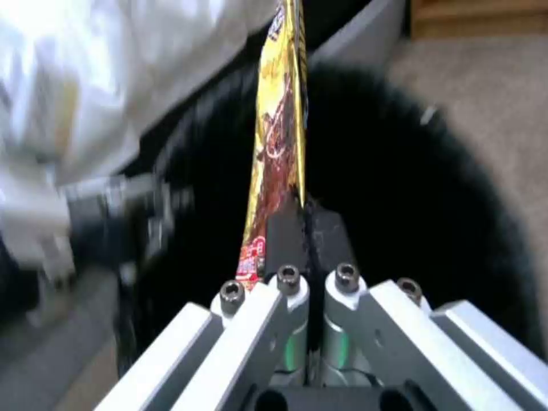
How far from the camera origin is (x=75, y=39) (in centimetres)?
39.3

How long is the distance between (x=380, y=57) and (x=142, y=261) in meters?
0.970

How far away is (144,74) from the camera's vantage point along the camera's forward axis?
18.50 inches

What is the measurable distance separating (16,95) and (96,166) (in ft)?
0.381

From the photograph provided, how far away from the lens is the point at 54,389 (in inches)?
21.48

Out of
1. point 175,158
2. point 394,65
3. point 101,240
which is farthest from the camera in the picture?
point 394,65

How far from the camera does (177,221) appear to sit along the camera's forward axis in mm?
206

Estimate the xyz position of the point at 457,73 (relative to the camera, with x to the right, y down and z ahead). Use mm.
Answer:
(551, -300, 827)

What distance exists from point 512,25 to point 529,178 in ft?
1.774

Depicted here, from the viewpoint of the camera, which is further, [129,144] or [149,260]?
[129,144]

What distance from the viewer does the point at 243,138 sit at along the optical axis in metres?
0.242

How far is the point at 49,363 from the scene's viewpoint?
0.533 m

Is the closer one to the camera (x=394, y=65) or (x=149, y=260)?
(x=149, y=260)

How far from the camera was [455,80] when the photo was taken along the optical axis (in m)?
0.811

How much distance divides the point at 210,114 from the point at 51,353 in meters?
0.561

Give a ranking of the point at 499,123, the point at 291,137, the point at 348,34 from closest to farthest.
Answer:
the point at 291,137
the point at 499,123
the point at 348,34

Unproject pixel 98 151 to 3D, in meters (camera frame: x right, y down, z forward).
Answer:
(-0.283, -0.066, 0.443)

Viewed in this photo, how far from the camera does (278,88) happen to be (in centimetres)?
15.4

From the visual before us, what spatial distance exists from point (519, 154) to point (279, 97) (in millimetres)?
667

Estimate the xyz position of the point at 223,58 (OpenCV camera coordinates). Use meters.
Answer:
(-0.107, -0.232, 0.580)

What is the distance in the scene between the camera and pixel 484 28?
894 mm

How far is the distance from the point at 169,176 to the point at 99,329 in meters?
0.532

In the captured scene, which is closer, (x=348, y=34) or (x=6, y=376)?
(x=6, y=376)
